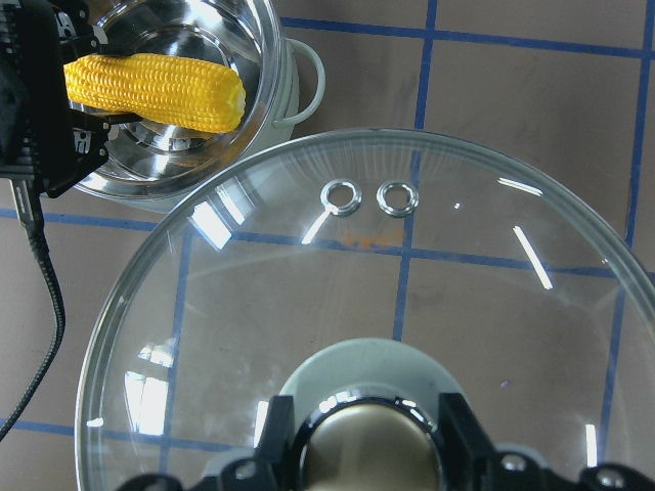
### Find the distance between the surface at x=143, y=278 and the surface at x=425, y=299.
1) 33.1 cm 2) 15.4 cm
1

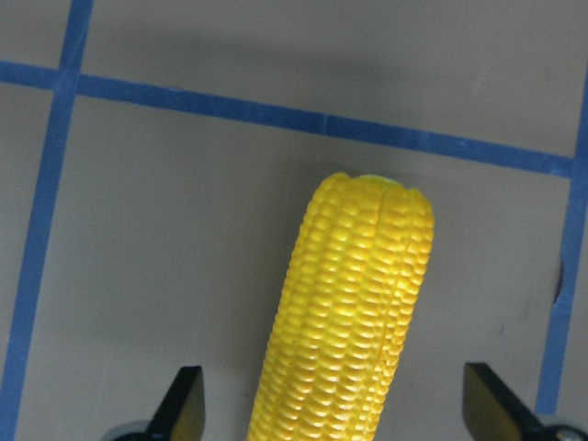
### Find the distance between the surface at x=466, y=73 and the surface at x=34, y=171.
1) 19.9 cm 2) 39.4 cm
1

